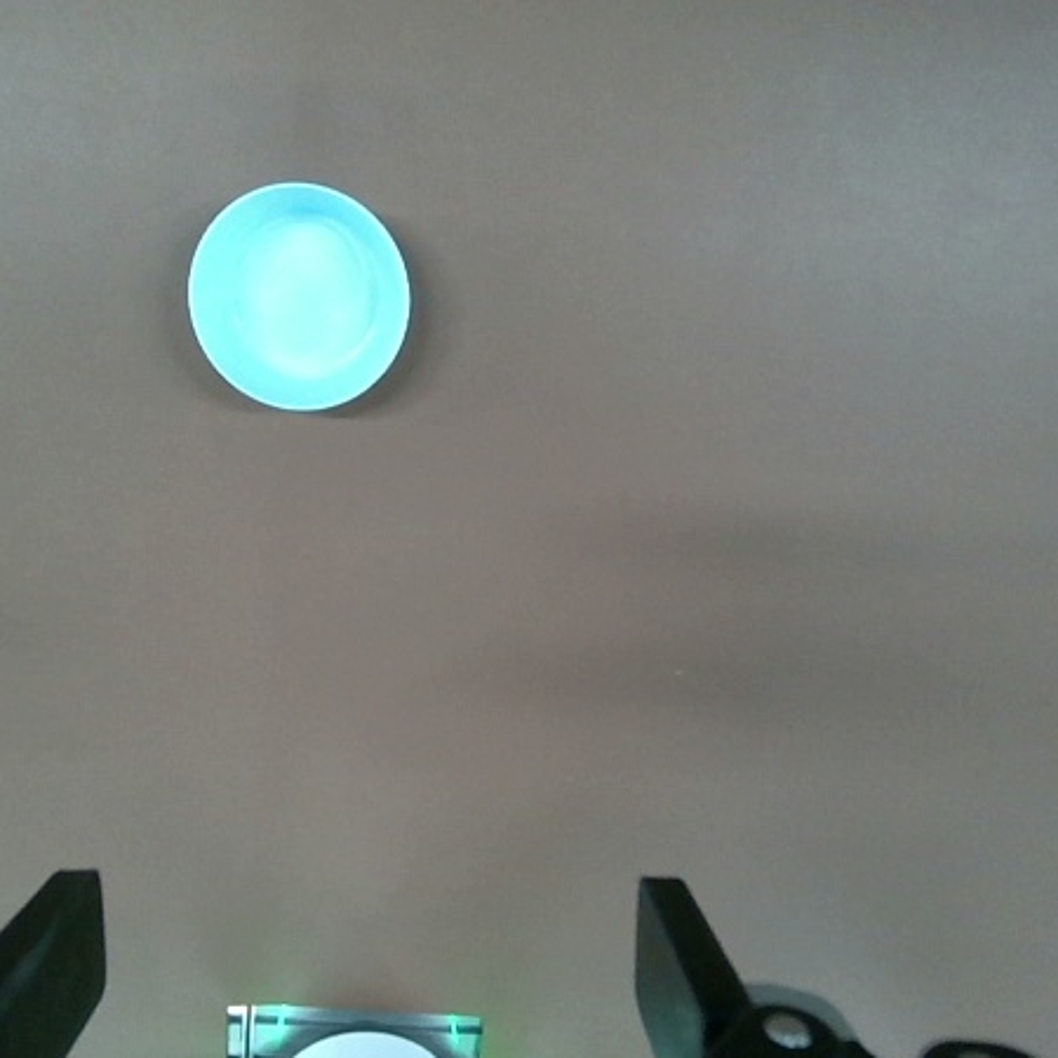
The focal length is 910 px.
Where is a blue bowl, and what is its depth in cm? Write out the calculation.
Position in the image: (299, 292)
Edges: (298, 184), (298, 410)
Size in the image = 410 − 184 = 226 px
Real size ≈ 12.2 cm
Depth = focal length × real size ÷ size in the image = 910 × 12.2 ÷ 226 = 49.1 cm
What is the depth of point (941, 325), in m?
0.55
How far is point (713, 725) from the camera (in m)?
0.62
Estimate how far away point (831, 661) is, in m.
0.61
